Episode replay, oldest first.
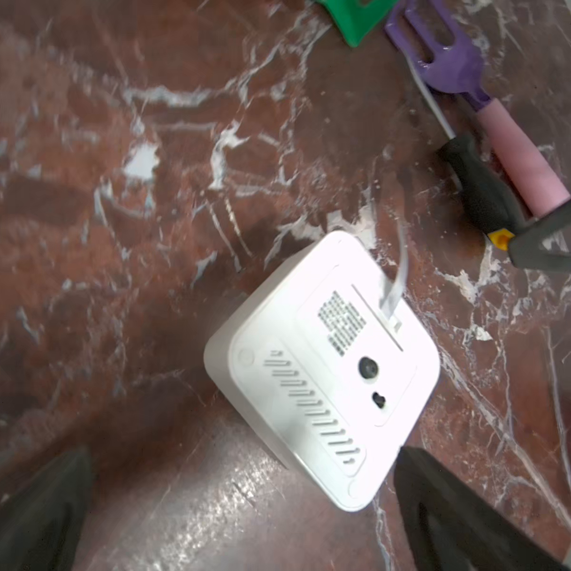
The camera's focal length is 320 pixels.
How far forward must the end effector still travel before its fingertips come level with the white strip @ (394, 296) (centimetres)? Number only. 7.0
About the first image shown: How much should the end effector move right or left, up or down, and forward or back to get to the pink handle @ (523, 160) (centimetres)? right: 22.7, up: 5.4, forward: 21.0
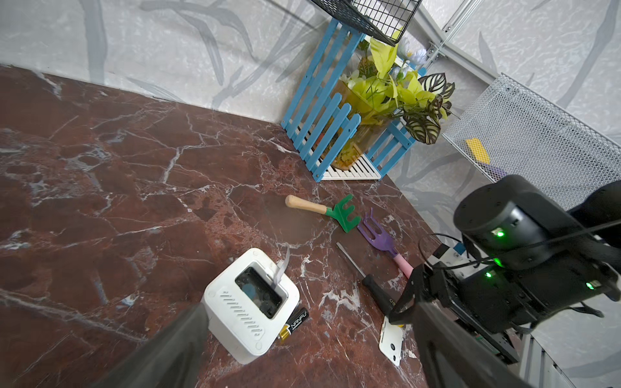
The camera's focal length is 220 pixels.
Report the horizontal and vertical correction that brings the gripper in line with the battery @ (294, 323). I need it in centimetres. left: 1.9, down: 16.7
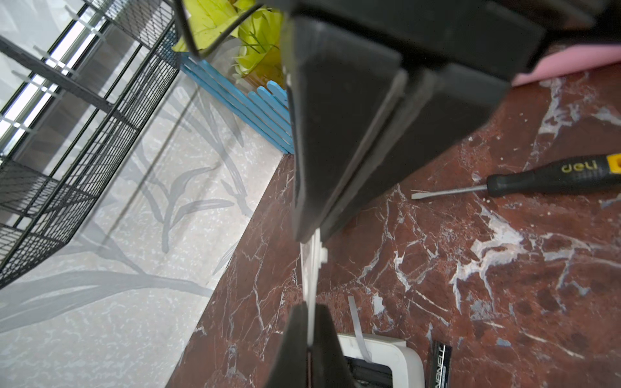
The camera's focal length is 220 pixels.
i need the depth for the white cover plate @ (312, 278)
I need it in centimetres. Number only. 8.6
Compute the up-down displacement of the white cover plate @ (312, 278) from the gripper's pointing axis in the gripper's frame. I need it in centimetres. up: 2.1
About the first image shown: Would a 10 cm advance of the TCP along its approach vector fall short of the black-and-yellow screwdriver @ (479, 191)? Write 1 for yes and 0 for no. 1
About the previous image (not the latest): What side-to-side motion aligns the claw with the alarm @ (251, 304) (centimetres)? left: 6.2
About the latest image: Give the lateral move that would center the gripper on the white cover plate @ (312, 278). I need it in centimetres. right: 0.1
